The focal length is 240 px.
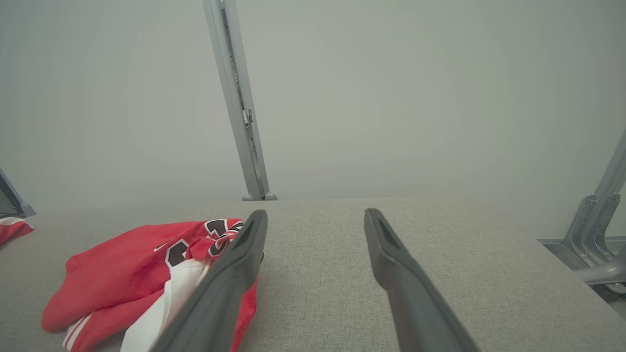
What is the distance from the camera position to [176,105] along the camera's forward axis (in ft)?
2.190

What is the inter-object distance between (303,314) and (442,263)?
0.180m

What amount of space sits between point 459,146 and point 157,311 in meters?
0.735

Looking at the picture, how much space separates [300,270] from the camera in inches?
11.53

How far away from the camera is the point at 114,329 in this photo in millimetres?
211

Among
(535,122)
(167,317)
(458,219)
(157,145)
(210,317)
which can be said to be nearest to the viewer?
(210,317)

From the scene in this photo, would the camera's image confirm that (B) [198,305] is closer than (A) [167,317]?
Yes

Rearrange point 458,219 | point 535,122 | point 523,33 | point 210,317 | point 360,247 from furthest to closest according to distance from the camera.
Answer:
point 535,122 > point 523,33 > point 458,219 > point 360,247 > point 210,317

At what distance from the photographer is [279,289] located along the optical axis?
0.880 feet

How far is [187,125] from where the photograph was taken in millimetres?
694

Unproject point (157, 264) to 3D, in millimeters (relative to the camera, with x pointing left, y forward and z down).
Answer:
(157, 241, 69)

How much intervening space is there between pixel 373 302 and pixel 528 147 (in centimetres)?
68.1

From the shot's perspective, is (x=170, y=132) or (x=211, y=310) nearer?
(x=211, y=310)

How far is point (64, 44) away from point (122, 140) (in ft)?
0.914

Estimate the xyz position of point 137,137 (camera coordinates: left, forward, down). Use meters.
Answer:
(0.533, 0.722, -0.179)

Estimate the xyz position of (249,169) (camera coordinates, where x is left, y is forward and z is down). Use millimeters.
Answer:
(199, 753, -83)

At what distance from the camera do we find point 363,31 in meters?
0.553

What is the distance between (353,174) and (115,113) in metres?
0.725

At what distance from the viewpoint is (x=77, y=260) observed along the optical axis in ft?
1.038

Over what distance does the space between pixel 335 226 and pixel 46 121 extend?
0.987m

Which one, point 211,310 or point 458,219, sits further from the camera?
point 458,219

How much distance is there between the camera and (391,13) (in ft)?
1.736

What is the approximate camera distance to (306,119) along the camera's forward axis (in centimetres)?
66.2
